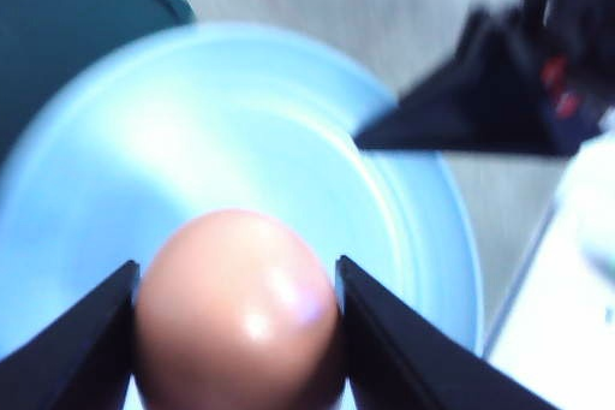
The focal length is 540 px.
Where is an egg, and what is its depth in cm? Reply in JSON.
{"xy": [239, 343], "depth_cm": 9.3}
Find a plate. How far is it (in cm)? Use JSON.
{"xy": [234, 84], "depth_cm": 29.0}
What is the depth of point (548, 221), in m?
0.381
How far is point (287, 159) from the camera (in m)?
0.286
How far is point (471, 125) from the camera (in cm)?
24.3
